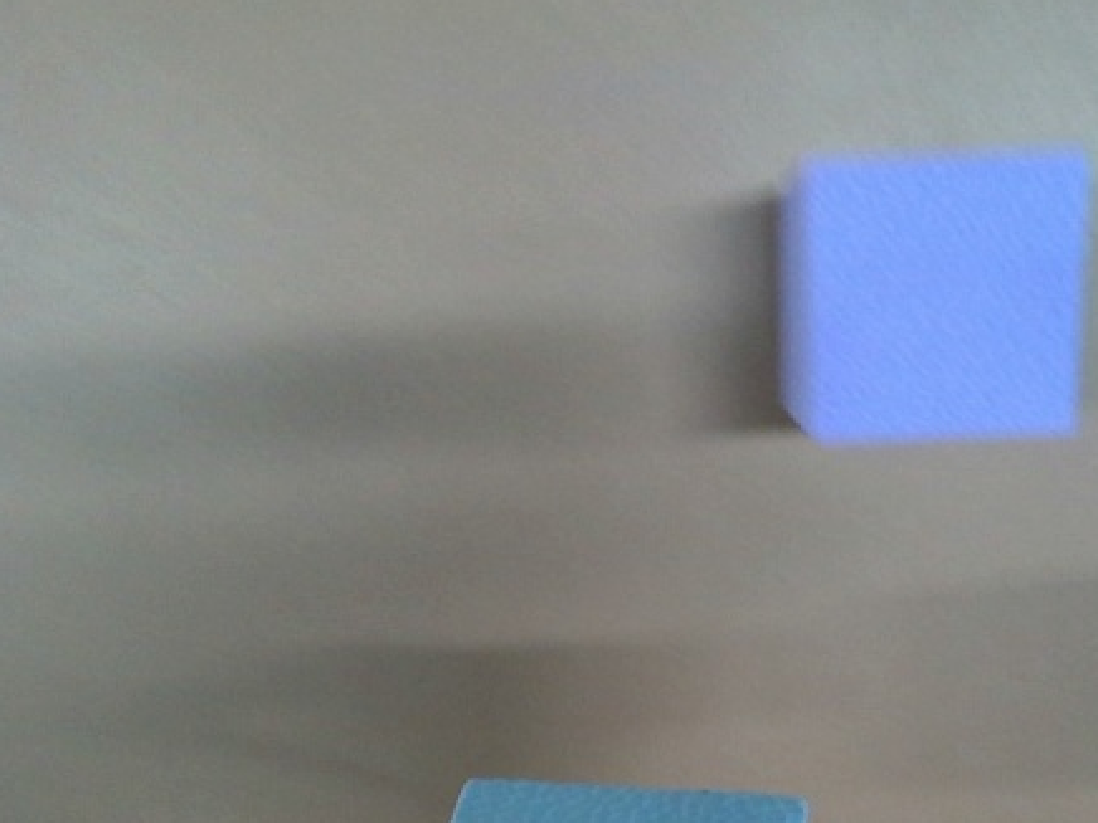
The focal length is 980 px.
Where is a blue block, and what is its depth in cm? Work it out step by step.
Position in the image: (928, 265)
Opposite edges: (934, 157), (934, 439)
Span in pixels = 439 - 157 = 282 px
Real span: about 5.9 cm
Distance from the camera = focal length * real span / span in pixels = 980 * 5.9 / 282 = 20.5 cm
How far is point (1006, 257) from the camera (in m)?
0.21
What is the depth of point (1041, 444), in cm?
27.5
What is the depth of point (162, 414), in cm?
27.4
